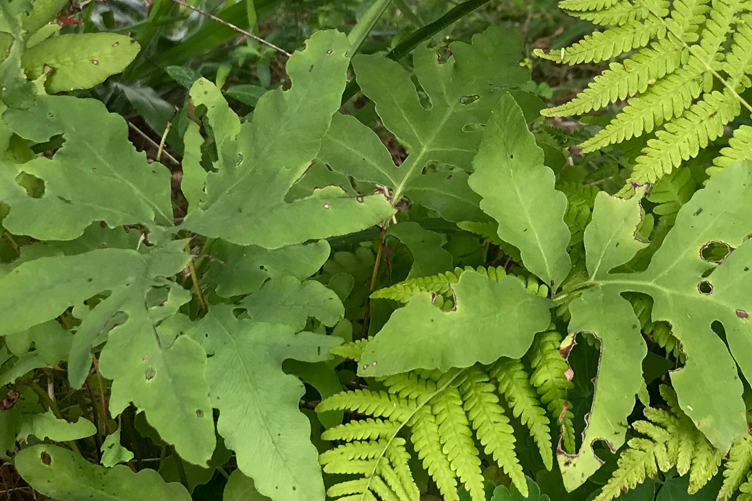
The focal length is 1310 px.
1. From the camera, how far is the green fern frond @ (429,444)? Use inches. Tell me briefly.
Seen from the camera, the green fern frond @ (429,444) lies at a depth of 15.9 in.
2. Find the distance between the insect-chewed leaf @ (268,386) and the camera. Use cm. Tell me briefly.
The insect-chewed leaf @ (268,386) is at a depth of 38.5 cm.
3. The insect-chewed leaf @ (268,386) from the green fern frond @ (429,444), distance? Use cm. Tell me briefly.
From the insect-chewed leaf @ (268,386) to the green fern frond @ (429,444) it is 5.5 cm.
